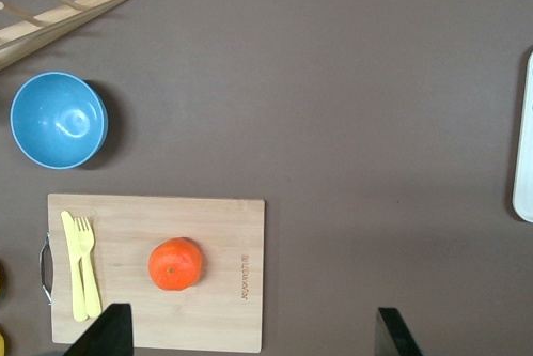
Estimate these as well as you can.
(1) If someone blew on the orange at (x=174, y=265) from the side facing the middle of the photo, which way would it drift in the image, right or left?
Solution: Left.
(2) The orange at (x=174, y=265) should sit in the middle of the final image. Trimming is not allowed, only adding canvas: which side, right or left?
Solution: Left.
